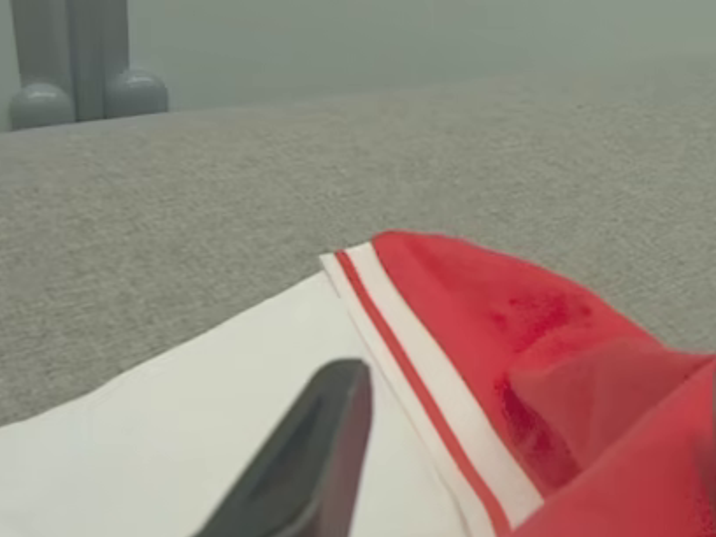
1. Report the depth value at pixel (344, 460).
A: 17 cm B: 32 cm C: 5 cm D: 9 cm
D: 9 cm
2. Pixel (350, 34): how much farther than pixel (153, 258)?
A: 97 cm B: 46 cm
B: 46 cm
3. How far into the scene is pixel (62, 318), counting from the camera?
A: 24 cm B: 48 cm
A: 24 cm
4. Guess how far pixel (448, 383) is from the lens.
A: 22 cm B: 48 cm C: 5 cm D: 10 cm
A: 22 cm
